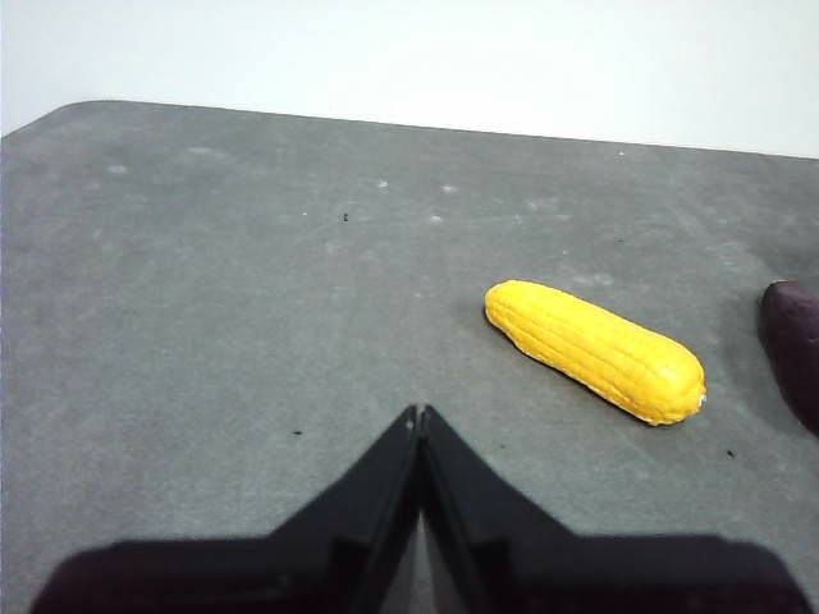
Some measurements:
**the eggplant at (794, 347) less than 16 cm from the end effector fingertips
1: Yes
2: No**
2: No

**What depth does the camera see the corn cob at (595, 349) at?
1: 47.0 cm
2: 30.9 cm**
2: 30.9 cm

**Is the corn cob at (595, 349) on the gripper's right or left side?
1: right
2: left**
1: right

